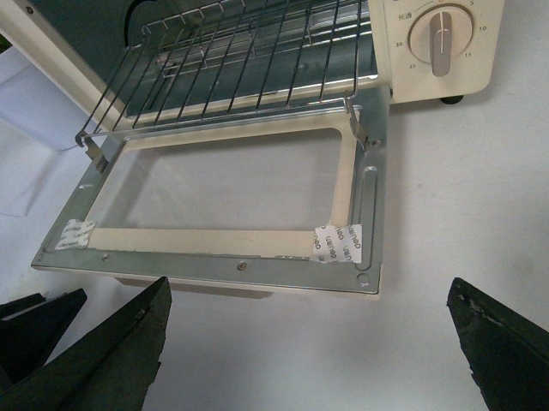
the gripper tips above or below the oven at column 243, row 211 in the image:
below
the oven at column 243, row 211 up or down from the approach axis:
down
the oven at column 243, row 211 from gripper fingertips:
19.5 centimeters
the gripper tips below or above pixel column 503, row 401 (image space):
above
